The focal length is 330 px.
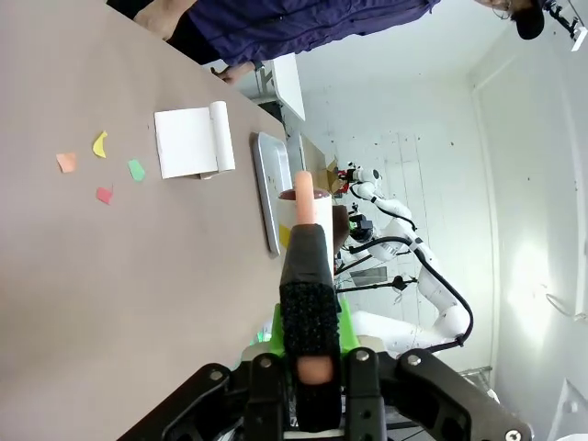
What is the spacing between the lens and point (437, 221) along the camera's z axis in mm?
3840

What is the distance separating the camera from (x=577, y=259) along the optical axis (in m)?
1.860

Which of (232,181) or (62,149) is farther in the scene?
(232,181)

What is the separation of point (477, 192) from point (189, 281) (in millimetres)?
3929

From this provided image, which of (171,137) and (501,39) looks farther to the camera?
(501,39)

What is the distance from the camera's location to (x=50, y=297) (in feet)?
0.815

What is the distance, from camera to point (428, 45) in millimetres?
2817

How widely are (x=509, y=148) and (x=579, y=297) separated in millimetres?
1621

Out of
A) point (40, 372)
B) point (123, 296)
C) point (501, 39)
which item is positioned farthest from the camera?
point (501, 39)

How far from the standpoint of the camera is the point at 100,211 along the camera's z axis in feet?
1.082

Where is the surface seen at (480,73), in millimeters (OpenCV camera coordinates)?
(1962, -1794, 2934)

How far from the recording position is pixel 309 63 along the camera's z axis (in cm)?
351.7

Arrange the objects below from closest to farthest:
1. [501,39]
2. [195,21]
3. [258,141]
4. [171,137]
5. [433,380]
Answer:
[433,380] → [171,137] → [195,21] → [258,141] → [501,39]

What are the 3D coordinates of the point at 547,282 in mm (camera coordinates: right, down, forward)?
(2195, 396, 2372)

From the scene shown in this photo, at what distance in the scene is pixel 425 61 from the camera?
123.48 inches

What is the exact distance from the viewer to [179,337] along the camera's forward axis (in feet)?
1.490

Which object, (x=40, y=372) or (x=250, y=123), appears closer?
(x=40, y=372)

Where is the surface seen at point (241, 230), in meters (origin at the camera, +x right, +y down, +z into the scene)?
(-0.134, -0.018, 0.739)

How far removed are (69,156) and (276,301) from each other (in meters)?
0.714

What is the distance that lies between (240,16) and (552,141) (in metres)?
2.489

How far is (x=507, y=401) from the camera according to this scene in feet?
10.651

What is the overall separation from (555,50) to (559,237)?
4.768 ft

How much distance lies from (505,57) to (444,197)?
1.862m
